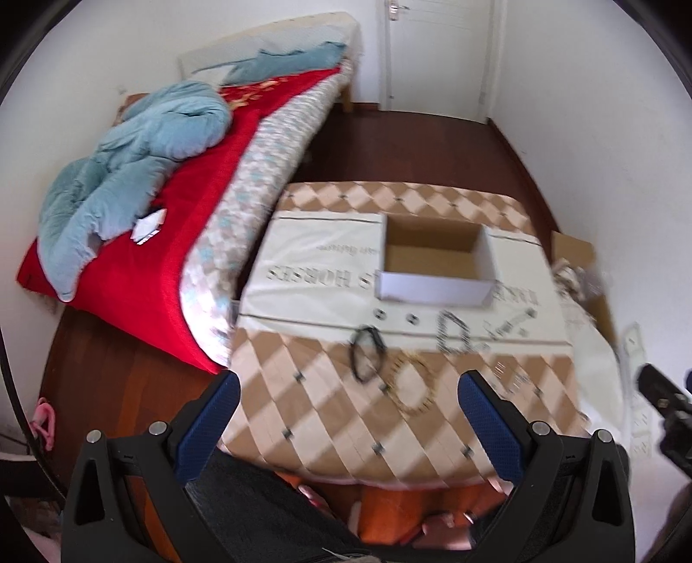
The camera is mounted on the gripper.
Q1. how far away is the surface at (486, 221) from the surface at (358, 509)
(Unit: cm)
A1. Approximately 76.6 cm.

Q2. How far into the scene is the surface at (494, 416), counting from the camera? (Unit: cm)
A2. 7.5 cm.

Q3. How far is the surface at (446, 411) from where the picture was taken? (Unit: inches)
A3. About 12.5 in.

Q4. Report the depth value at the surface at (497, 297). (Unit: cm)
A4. Maybe 40.0 cm.

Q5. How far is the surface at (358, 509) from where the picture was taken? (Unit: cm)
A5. It's roughly 52.7 cm from the lens.

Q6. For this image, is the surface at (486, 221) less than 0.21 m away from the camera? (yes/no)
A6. no

